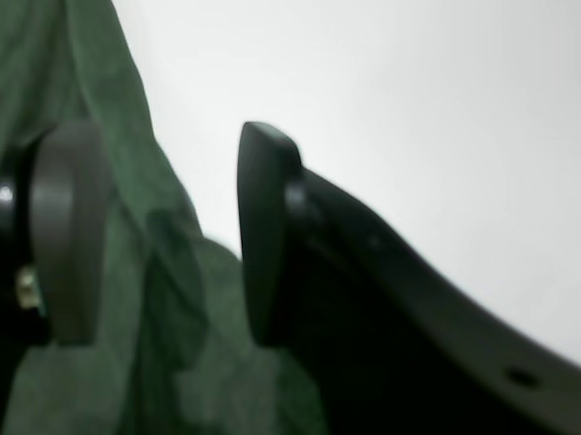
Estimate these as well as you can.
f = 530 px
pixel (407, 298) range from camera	0.071 m
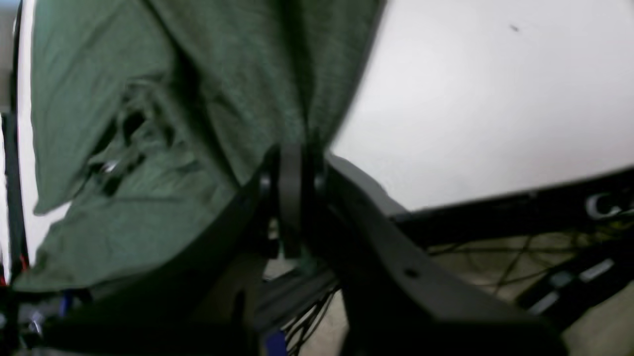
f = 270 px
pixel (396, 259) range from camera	0.061 m
